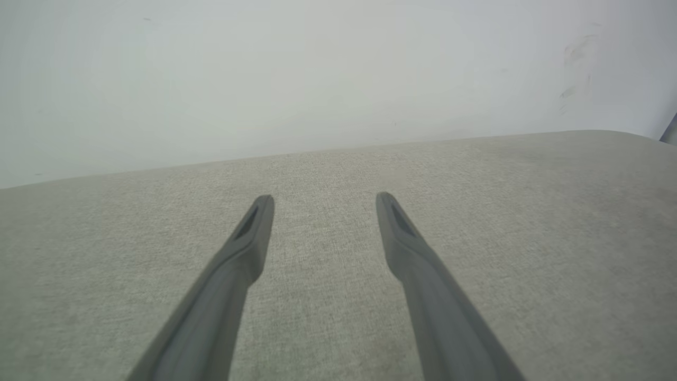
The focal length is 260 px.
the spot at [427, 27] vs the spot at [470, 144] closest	the spot at [470, 144]
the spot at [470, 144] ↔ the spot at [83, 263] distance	42.5 cm
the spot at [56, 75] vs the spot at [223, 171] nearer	the spot at [223, 171]
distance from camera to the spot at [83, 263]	16.7 cm
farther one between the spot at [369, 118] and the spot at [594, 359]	the spot at [369, 118]
